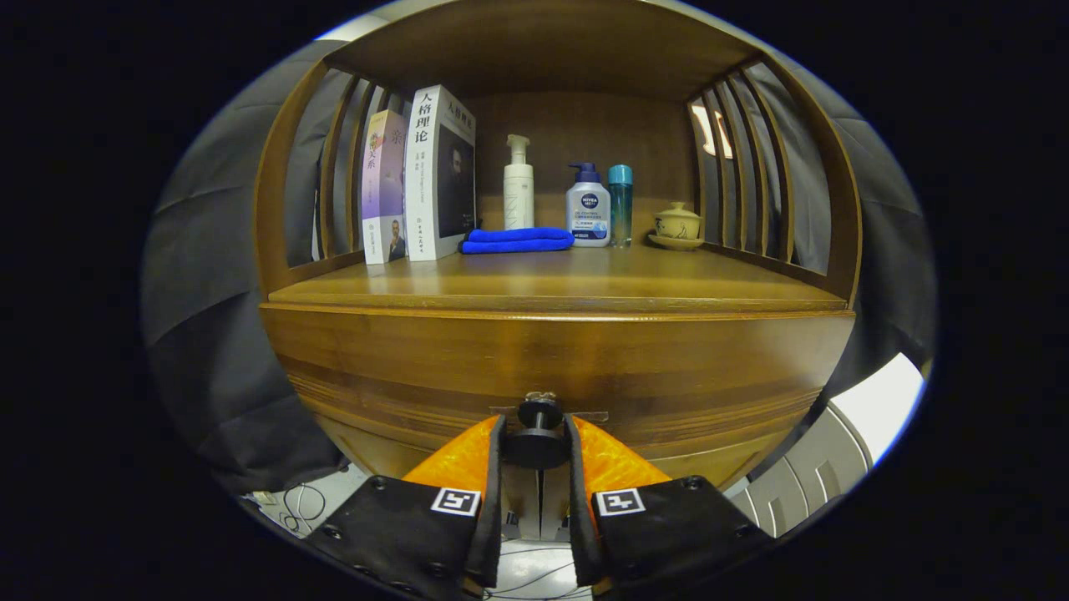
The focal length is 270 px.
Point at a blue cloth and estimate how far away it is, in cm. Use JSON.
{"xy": [532, 239], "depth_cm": 31.3}
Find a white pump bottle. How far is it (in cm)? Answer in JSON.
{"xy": [518, 172], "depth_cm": 34.3}
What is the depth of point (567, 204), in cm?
34.8
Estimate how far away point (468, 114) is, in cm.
31.8
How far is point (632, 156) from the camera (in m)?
0.412
